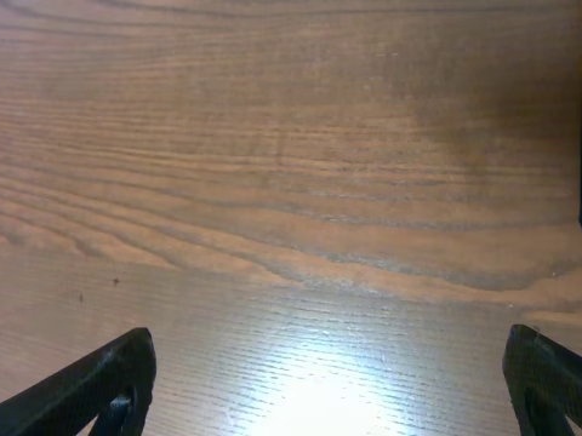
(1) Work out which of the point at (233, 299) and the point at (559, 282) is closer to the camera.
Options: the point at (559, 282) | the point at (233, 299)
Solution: the point at (559, 282)
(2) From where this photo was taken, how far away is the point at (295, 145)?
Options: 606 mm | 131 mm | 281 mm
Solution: 281 mm
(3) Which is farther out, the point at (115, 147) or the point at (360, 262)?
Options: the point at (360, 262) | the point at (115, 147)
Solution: the point at (115, 147)
